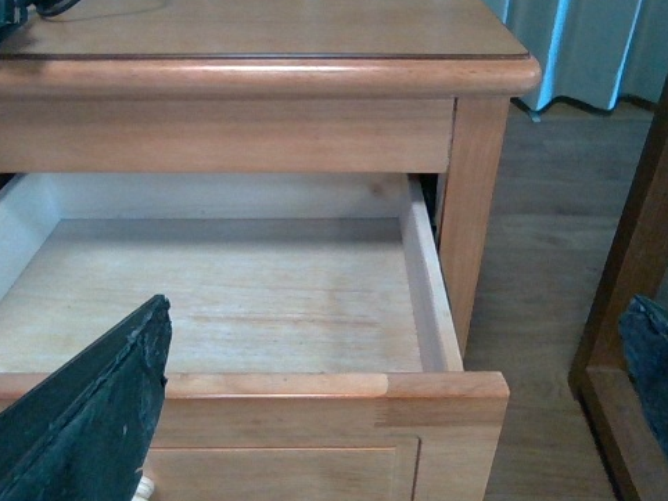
Camera view: the drawer at (320,392) left or right of the gripper?
Left.
Up-down offset from the TCP line to the drawer at (320,392), per the wrist camera?
0.139 metres down.
